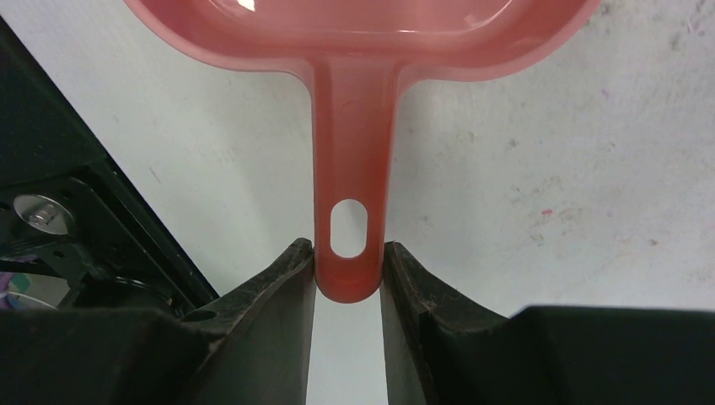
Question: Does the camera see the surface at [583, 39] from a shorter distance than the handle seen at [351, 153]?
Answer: No

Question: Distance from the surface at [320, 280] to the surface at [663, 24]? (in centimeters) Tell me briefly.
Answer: Approximately 16.2 cm.

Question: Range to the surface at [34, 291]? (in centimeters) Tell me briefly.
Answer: Roughly 25.6 cm from the viewpoint.

